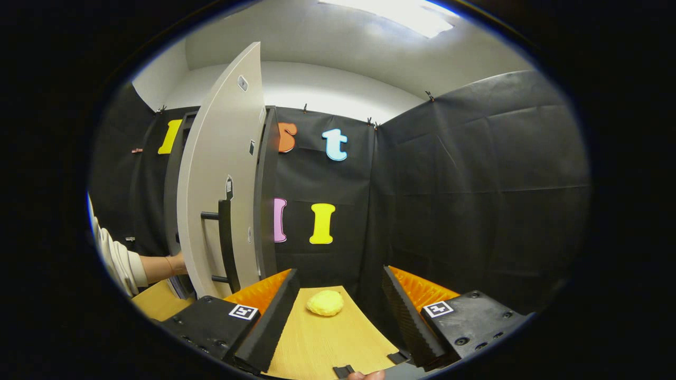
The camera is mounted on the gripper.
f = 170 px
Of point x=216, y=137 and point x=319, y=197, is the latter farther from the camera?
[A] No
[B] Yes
[B]

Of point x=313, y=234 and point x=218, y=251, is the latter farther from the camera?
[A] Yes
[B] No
[B]

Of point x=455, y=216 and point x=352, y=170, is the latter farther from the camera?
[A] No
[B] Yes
[B]

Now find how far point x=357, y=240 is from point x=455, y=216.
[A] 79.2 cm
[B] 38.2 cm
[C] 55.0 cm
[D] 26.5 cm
[A]

